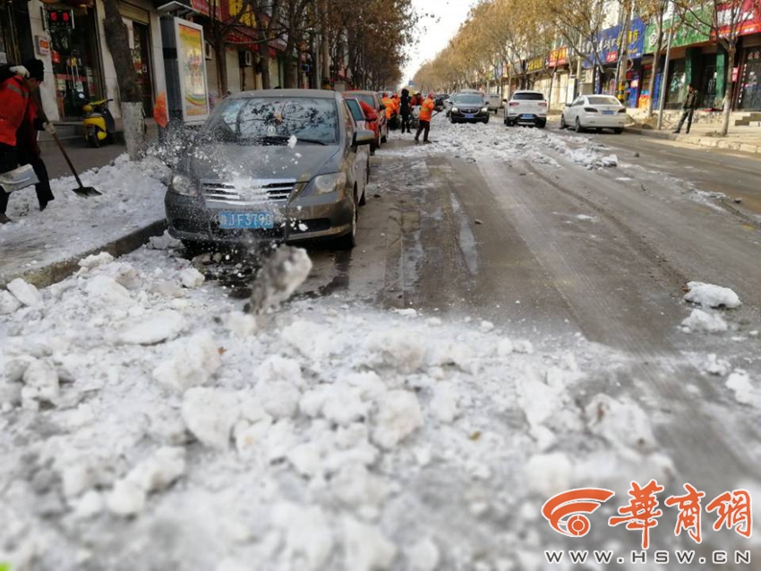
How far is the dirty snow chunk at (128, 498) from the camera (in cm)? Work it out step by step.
Endpoints: (106, 498), (146, 498)
Actual size ~ 14.8 cm
Size in pixels = 146 - 106 = 40 px
Focal length ~ 610 px
Depth = focal length * actual size / size in pixels = 610 * 14.8 / 40 = 225.7 cm
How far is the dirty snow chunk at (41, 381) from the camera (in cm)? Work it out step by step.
Endpoints: (41, 359), (41, 401)
Actual size ~ 21.5 cm
Size in pixels = 401 - 359 = 42 px
Depth = focal length * actual size / size in pixels = 610 * 21.5 / 42 = 312.3 cm
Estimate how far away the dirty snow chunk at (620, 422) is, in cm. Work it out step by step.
Endpoints: (584, 415), (651, 428)
Actual size ~ 31.1 cm
Size in pixels = sqrt((651 - 584)**2 + (428 - 415)**2) = 68 px
Depth = focal length * actual size / size in pixels = 610 * 31.1 / 68 = 279.0 cm
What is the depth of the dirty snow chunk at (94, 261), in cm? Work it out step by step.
Endpoints: (78, 265), (112, 255)
Actual size ~ 31.2 cm
Size in pixels = sqrt((112 - 78)**2 + (265 - 255)**2) = 35 px
Depth = focal length * actual size / size in pixels = 610 * 31.2 / 35 = 543.8 cm
